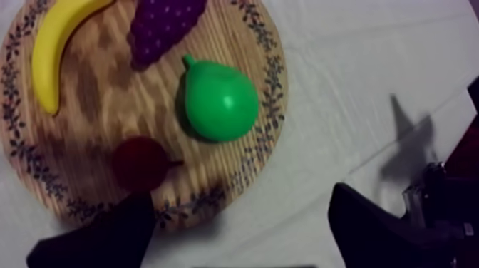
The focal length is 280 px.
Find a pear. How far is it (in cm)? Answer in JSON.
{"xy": [217, 100], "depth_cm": 22.8}
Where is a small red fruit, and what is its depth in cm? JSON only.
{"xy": [140, 163], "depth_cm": 22.3}
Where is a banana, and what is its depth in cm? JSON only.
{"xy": [53, 50], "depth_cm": 20.7}
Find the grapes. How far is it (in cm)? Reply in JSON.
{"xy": [163, 26], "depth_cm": 23.4}
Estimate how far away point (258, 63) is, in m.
0.301
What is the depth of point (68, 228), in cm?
23.2
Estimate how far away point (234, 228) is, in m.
0.287
